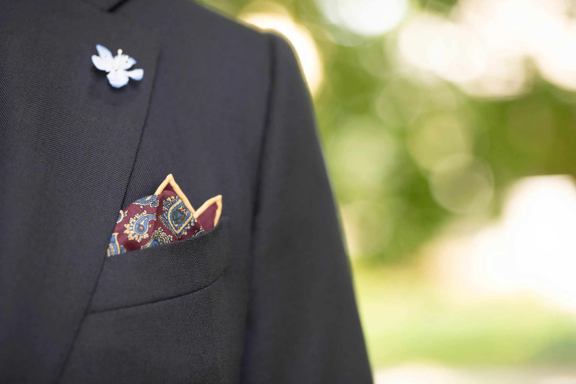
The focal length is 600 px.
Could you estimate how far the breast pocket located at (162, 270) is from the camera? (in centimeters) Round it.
42
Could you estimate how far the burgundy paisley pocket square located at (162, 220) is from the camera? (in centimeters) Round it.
42
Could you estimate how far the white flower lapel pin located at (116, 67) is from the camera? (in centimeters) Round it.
44
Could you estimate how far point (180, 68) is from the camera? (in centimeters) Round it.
49
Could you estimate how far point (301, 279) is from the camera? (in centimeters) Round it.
50
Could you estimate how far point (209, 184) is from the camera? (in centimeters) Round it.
47
